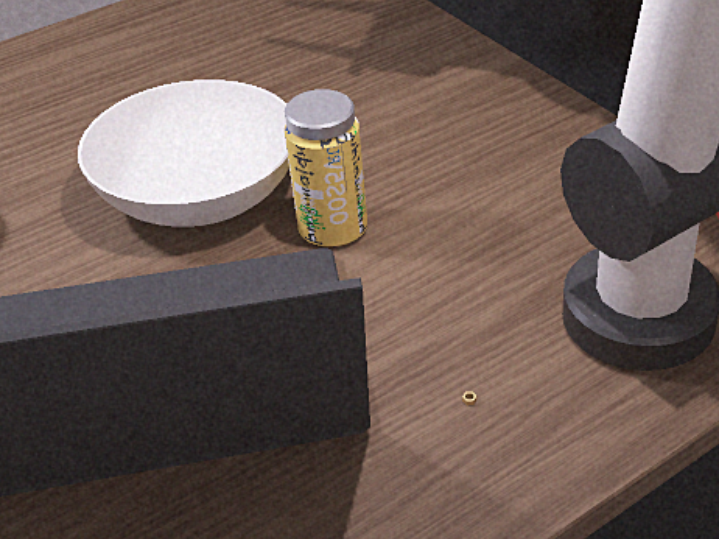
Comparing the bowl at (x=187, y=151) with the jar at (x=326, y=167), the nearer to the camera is the jar.
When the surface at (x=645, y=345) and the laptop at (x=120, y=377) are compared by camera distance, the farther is the surface at (x=645, y=345).
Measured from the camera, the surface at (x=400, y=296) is 38 inches away.
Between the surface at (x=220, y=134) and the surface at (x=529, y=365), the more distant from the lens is the surface at (x=220, y=134).
